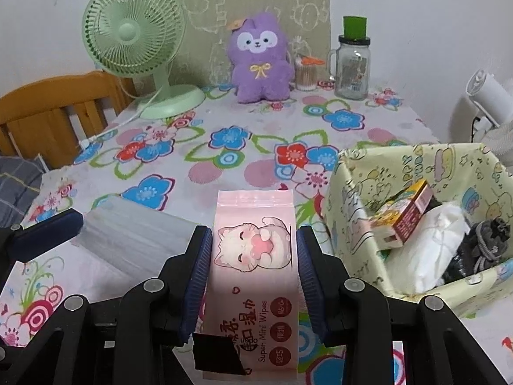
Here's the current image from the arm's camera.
- the purple plush toy how wide
[m]
- Roughly 0.130 metres.
- Pick the farther one: the small printed carton or the cat drawing.
- The small printed carton is more distant.
- I'm wondering how far the small printed carton at (x=408, y=216) is from the purple plush toy at (x=262, y=58). [m]
- ~0.465 metres
- Report the depth value at the purple plush toy. [m]
- Close to 0.553 metres.
